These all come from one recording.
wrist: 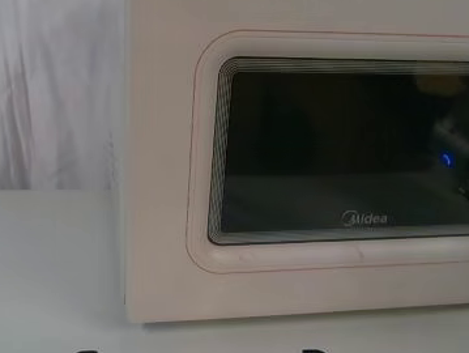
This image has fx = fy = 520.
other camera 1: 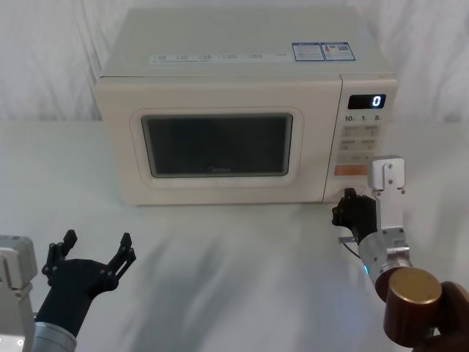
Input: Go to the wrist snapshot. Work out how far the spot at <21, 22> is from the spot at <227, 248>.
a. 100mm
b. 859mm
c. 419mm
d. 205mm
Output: c. 419mm
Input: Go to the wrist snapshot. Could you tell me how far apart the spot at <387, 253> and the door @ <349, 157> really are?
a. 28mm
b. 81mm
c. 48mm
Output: b. 81mm
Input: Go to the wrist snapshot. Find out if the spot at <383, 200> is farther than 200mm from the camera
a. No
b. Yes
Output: b. Yes
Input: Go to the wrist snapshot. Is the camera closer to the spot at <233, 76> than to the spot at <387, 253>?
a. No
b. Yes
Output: b. Yes
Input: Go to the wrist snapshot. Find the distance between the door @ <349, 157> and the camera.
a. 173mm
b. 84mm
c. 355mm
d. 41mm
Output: c. 355mm
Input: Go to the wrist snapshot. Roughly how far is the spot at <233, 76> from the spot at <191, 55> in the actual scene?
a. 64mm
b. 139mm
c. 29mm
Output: c. 29mm
